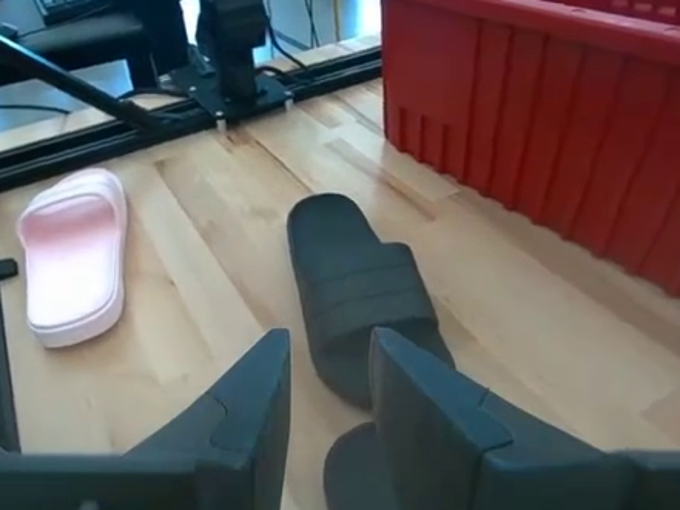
Q: So how far away from us is point <467, 396> in this picture, in inches?
A: 3.0 inches
Q: Compute the depth of point <333, 265> in camera coordinates. Report lengths in inches.
A: 15.6 inches
Q: I need the actual distance from point <96, 59> to point <23, 87>, not the on-screen one. Report lengths in inches.
A: 5.5 inches
Q: Guess how far point <8, 369> is from the lens. Report lengths in inches.
A: 15.1 inches
Q: Could you estimate how far point <23, 87> is from the camera, in inches?
A: 30.8 inches
